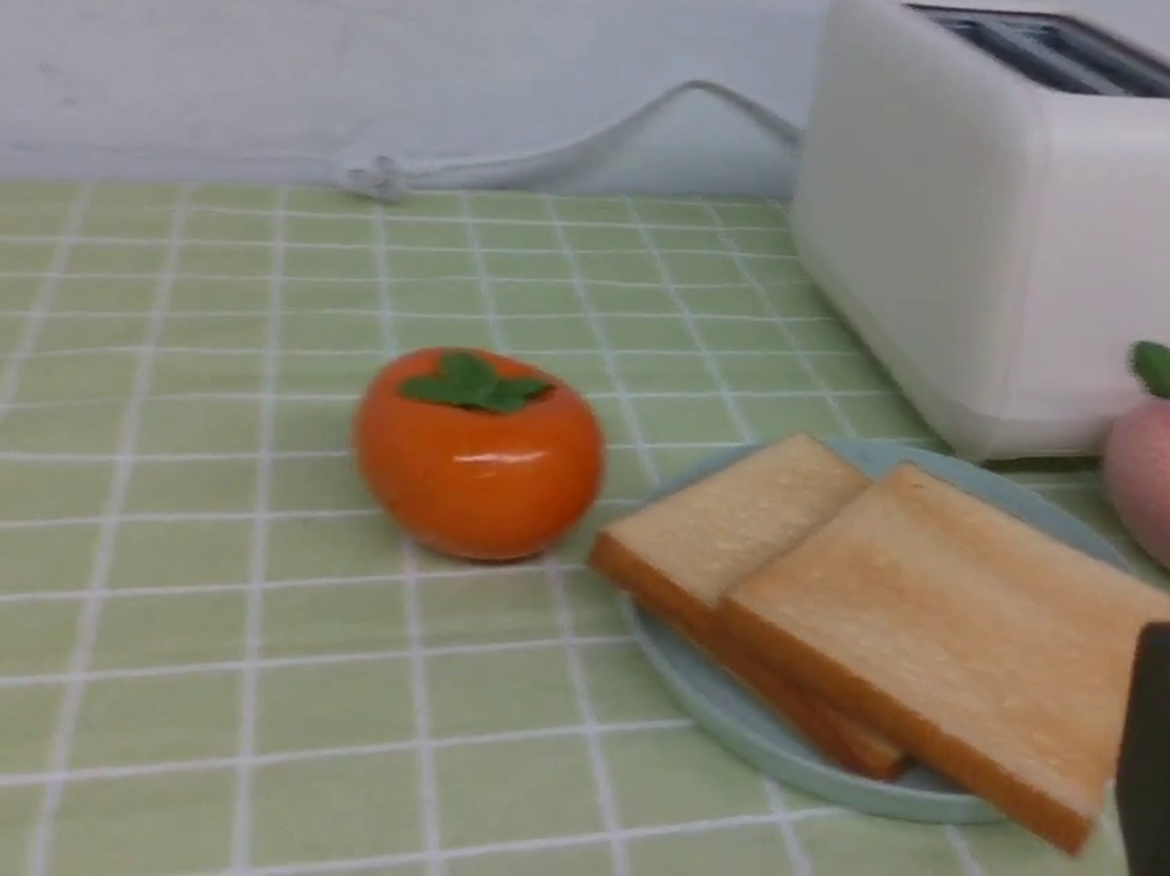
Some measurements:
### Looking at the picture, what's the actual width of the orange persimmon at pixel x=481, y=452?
8.7 centimeters

